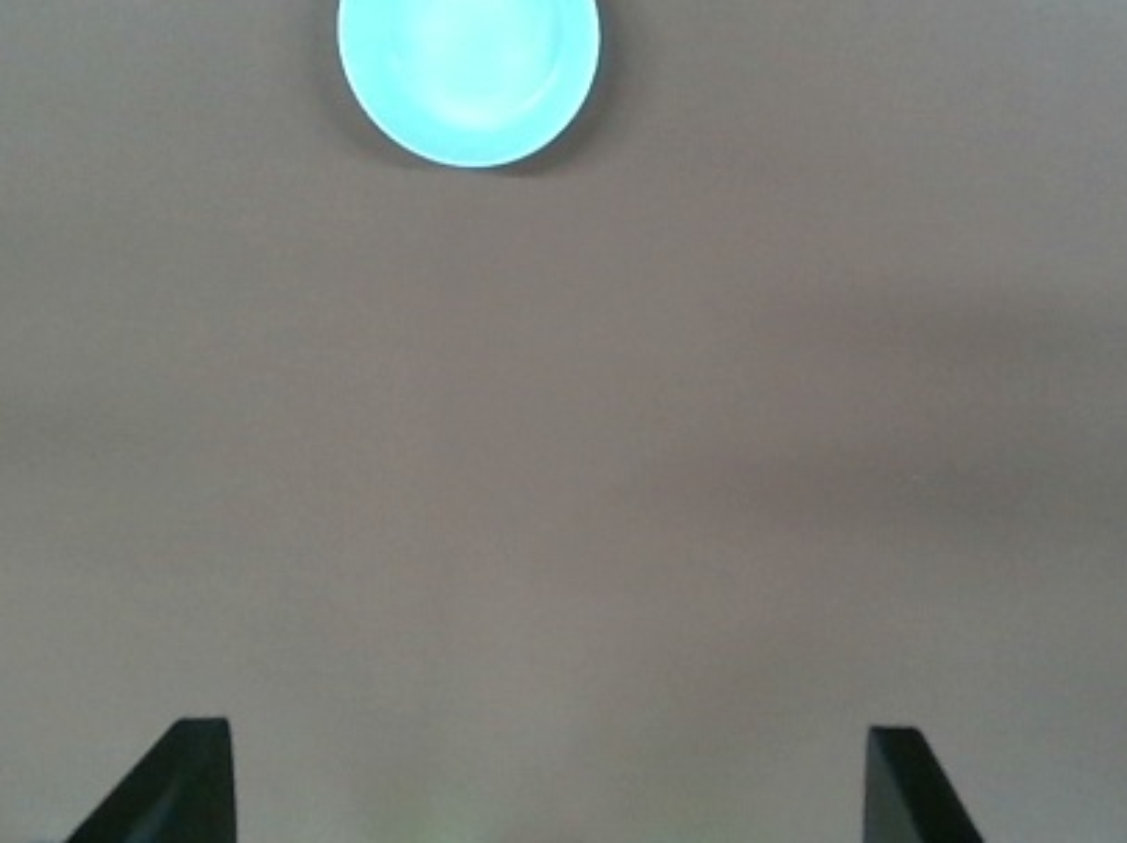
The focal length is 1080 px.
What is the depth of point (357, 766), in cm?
64.9
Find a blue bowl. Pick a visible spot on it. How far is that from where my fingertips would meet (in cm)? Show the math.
Where the fingertips would meet: pixel (559, 749), depth ≈ 16.4 cm
Blue bowl: pixel (466, 4), depth ≈ 53.0 cm
Ahead = object depth - fingertip depth = 53.0 - 16.4 = 36.6 cm
Right of the fingertips ≈ -7.0 cm
Down from the fingertips ≈ -23.4 cm
Straight-line distance = √(ahead² + right² + down²) = √(36.6² + (-7.0)² + (-23.4)²) = 44.0 cm
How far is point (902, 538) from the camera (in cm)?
61.9
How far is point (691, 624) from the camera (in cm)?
63.0
